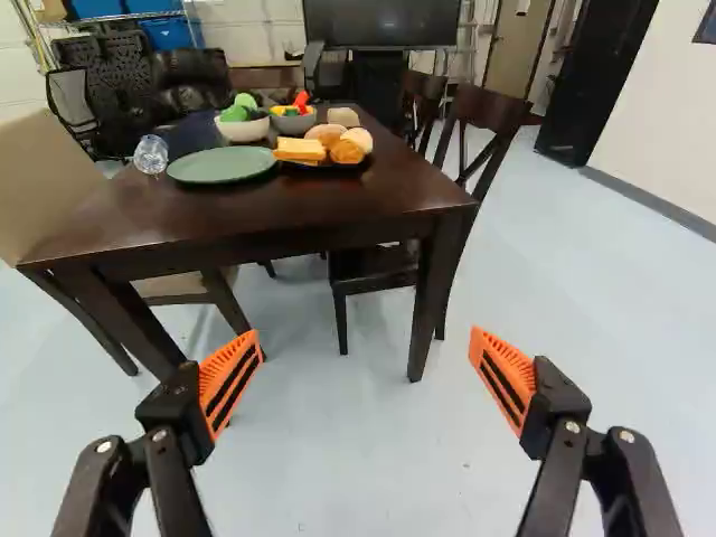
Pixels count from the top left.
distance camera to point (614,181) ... 2.375 metres
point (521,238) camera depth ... 1.734 metres
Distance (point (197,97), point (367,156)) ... 2.874 metres
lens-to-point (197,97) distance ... 2.578 metres
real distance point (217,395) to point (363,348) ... 0.993 metres
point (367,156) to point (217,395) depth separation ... 0.610 metres
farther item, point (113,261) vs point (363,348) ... Point (363,348)
